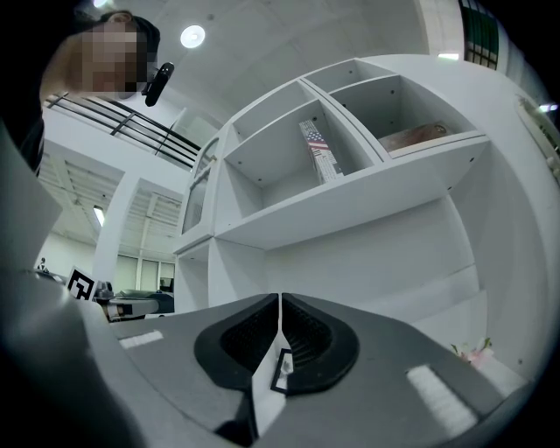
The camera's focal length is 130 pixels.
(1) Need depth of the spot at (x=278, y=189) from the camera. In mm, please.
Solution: 581 mm
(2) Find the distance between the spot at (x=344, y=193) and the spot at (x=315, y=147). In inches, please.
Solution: 5.4 in
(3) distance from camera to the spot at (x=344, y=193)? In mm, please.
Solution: 219 mm
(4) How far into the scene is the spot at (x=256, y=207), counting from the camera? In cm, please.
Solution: 55.1 cm
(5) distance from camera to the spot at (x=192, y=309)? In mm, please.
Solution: 420 mm
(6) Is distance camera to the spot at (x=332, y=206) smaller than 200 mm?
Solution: No
